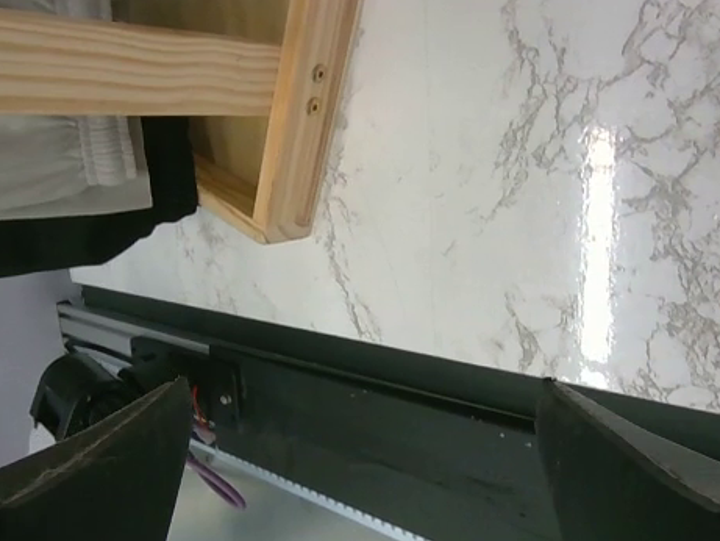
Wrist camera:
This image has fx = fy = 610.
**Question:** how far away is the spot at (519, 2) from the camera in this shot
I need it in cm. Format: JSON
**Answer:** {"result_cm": 35.7}

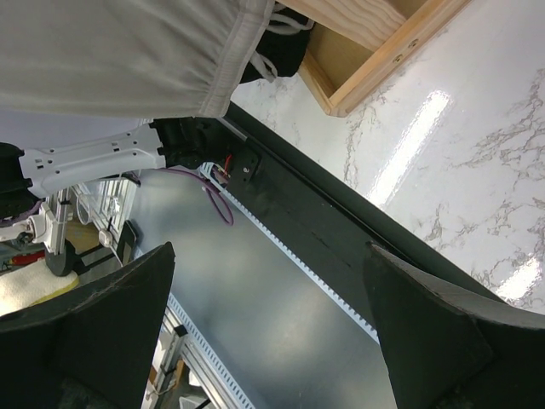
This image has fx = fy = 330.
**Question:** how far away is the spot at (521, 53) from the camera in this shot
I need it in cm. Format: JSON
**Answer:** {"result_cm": 34.7}

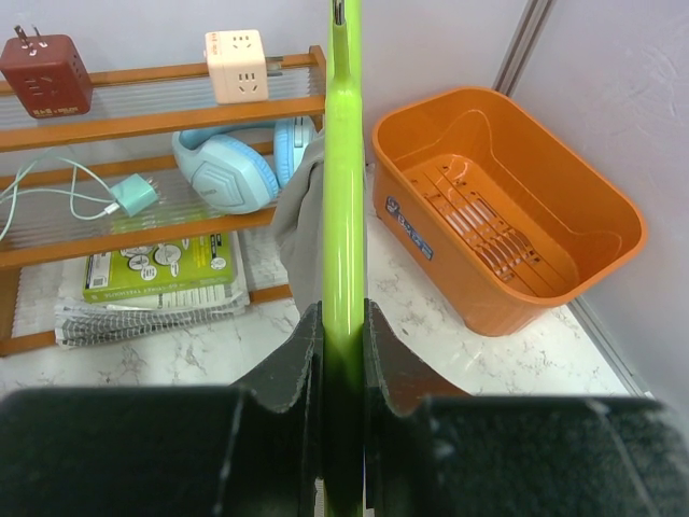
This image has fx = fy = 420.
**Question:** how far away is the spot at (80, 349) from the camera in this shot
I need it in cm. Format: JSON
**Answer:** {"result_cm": 59.6}

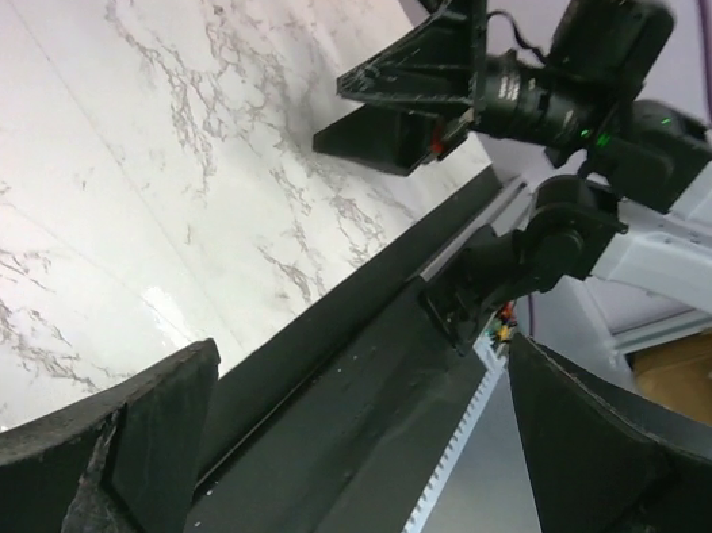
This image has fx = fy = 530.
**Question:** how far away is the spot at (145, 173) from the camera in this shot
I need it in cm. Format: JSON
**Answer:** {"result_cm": 31.2}

